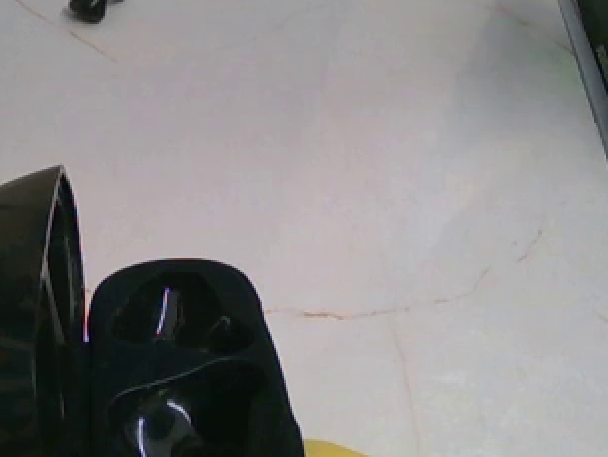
[request] I need to know if point (x=566, y=441) is closer than 5 inches to the camera. Answer yes or no.
[reply] no
[request] Who is nearer to the camera, point (x=584, y=71) or point (x=333, y=313)?
[reply] point (x=333, y=313)
[request] How far back from the lens is point (x=31, y=33), in inches?
[reply] about 12.9 inches
